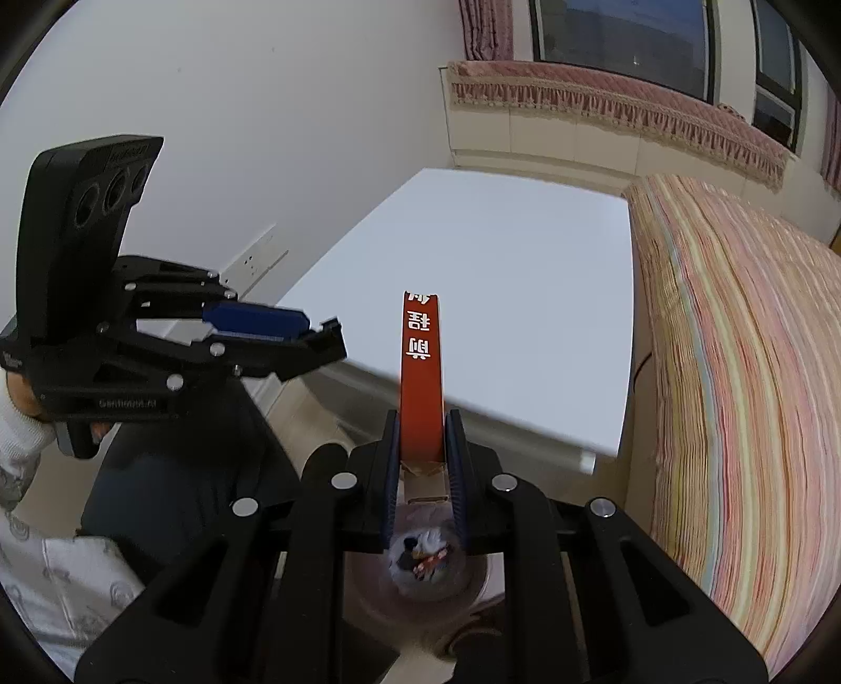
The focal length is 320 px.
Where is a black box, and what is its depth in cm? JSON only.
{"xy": [329, 349], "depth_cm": 15.4}
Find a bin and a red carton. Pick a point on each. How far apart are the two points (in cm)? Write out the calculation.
Bin: pixel (420, 589), depth ~ 47.5 cm
Red carton: pixel (420, 368), depth ~ 12.7 cm
Difference across the image ~ 45.1 cm
Depth difference = 47.5 - 12.7 = 34.8 cm
Distance = sqrt(difference across the image**2 + depth difference**2) = sqrt(45.1**2 + 34.8**2) = 57.0 cm
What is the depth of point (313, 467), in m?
0.652
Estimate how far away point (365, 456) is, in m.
0.091
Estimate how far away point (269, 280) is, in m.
0.752
